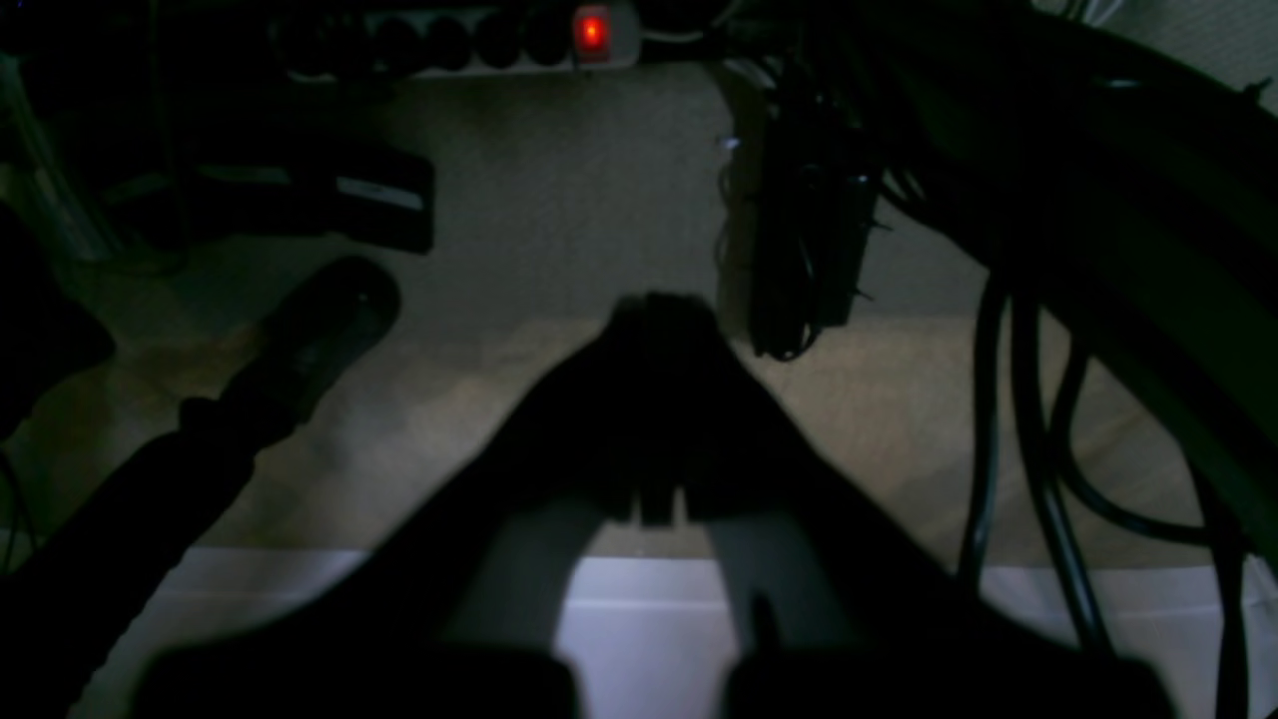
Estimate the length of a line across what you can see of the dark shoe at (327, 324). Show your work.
True span: about 23.3 cm
Edge pixels: (250, 410), (379, 268)
Apparent span = sqrt((379 - 250)^2 + (410 - 268)^2) = 192 px
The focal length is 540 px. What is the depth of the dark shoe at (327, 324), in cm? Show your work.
Distance from the camera = focal length * true span / apparent span = 540 * 23.3 / 192 = 65.5 cm
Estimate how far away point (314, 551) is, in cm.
110.2
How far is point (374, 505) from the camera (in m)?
1.012
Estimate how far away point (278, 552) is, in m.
1.103
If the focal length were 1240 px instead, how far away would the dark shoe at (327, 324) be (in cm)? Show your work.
Distance from the camera = focal length * true span / apparent span = 1240 * 23.3 / 192 = 150.5 cm
